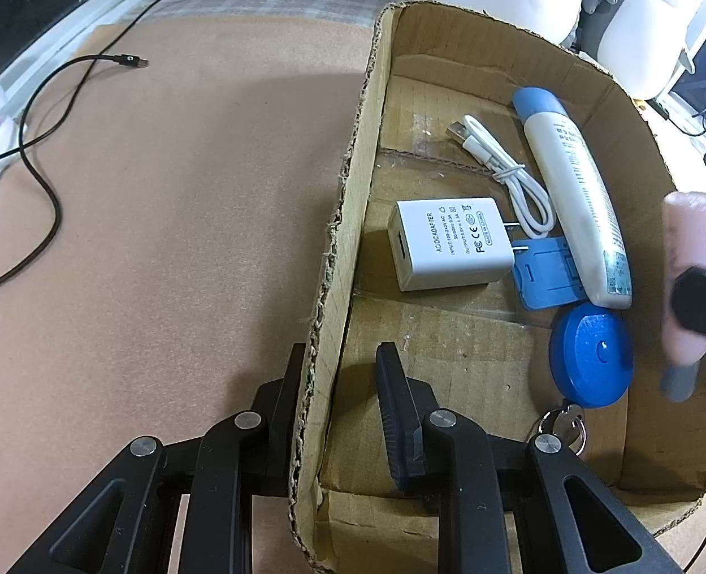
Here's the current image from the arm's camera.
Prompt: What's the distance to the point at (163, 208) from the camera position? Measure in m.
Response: 0.154 m

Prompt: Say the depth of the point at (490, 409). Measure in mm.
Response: 129 mm

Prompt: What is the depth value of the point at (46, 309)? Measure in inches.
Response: 4.9 in

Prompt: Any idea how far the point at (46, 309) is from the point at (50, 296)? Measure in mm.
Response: 7 mm

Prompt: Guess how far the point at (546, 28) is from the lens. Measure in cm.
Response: 22.4 cm

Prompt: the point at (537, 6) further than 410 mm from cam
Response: no

